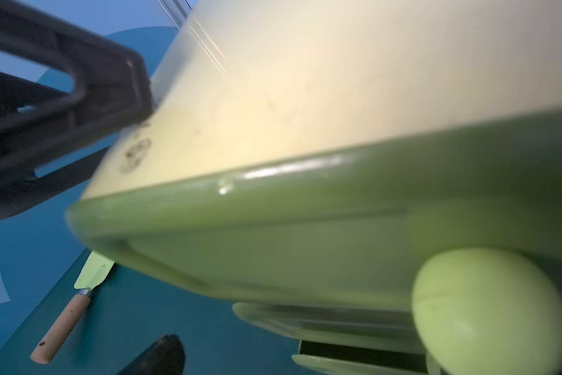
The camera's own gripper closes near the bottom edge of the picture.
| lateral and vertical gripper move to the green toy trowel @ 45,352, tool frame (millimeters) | left by 324; down by 222 |
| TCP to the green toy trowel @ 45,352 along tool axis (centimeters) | 16 |
